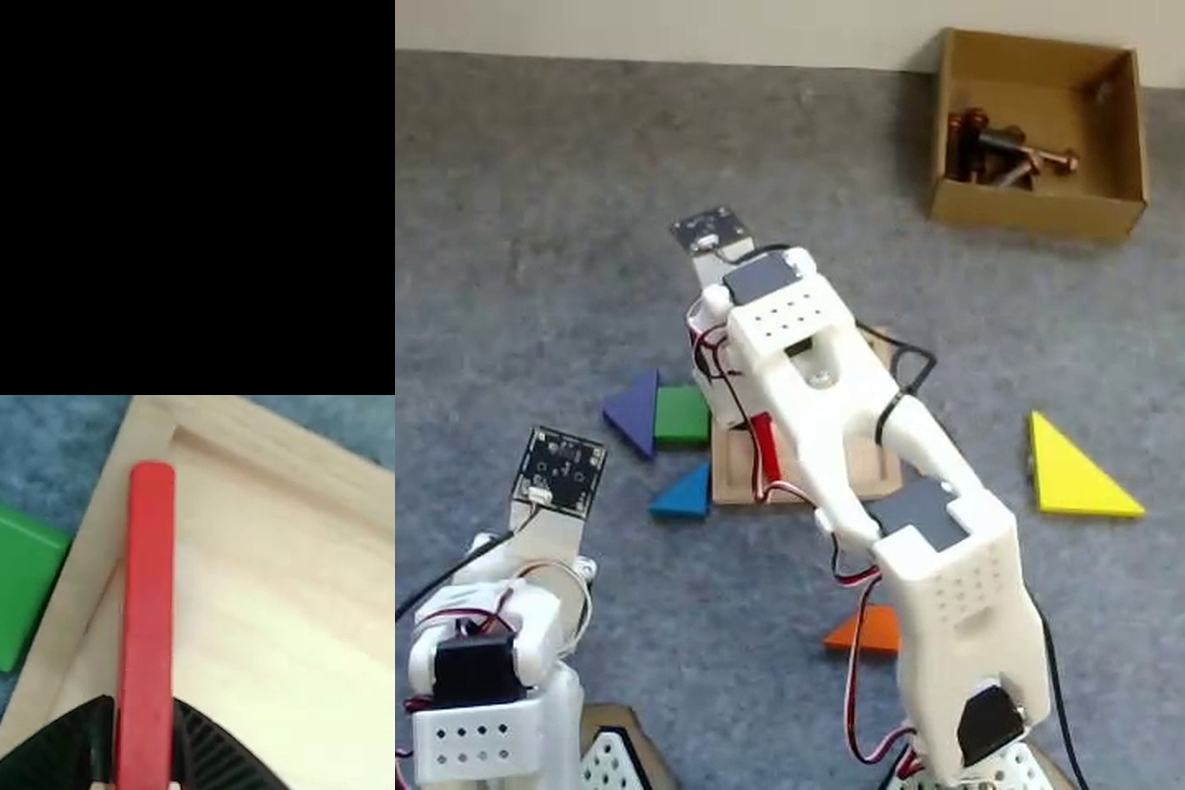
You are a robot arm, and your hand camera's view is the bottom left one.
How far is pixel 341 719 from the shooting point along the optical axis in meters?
0.142

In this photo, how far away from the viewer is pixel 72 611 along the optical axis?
120 mm

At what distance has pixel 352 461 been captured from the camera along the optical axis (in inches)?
4.43

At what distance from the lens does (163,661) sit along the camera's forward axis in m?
0.103

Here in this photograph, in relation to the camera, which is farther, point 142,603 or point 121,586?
point 121,586

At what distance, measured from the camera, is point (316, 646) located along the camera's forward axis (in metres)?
0.134

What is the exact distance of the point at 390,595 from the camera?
13.0cm

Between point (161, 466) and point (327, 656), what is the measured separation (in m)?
0.063

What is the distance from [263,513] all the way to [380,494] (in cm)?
2.4

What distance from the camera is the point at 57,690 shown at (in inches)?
4.98

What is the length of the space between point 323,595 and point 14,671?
7.9cm

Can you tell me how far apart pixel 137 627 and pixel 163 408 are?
0.143 ft

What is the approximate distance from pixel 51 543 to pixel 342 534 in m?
0.065

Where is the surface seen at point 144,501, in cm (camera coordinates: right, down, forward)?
(-1.0, -1.8, 10.5)

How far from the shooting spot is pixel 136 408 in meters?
0.107

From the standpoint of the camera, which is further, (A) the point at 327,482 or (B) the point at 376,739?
(B) the point at 376,739

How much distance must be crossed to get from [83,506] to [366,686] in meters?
0.083

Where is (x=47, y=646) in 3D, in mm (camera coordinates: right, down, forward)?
(-35, 13, 122)

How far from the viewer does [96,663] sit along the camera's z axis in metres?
0.134

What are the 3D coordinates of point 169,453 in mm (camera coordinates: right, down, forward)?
(-6, -30, 116)
